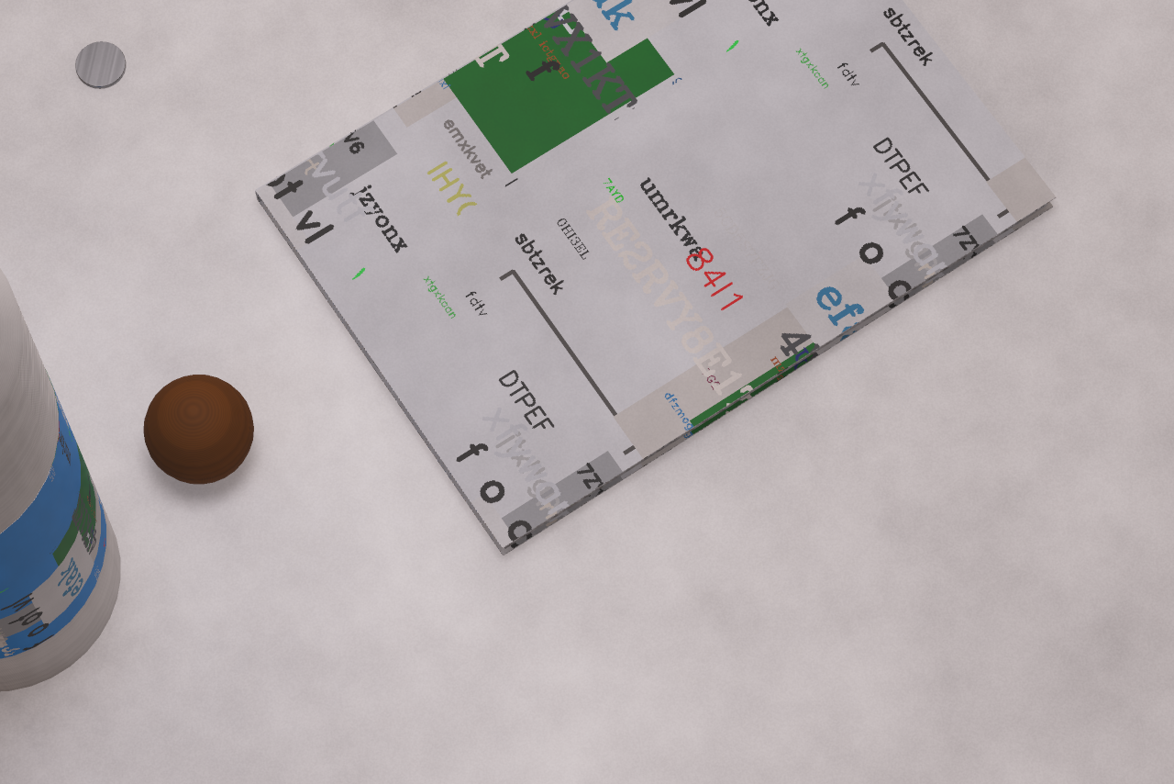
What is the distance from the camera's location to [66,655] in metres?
1.22

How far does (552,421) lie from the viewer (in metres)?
1.25

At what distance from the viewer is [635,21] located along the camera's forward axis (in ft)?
4.29

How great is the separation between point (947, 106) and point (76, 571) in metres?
0.38

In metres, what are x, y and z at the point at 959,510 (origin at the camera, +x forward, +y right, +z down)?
(1.248, 0.136, 0.043)

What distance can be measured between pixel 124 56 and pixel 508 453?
0.728ft

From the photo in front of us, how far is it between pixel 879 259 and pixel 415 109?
0.18 metres

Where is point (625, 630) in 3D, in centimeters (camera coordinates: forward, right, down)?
(123.3, 1.4, 8.6)

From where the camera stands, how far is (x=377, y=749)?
1.22 metres

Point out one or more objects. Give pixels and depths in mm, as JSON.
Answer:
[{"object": "ball", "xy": [198, 429], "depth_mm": 1219}]

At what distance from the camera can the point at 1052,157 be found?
1298 millimetres

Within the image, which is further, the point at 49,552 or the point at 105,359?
the point at 105,359

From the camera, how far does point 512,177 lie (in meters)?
1.28

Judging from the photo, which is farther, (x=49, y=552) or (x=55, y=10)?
(x=55, y=10)

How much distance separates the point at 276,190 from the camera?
1283mm

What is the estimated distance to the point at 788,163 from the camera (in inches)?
50.64

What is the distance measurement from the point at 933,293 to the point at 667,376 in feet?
0.35

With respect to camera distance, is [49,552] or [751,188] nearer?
[49,552]
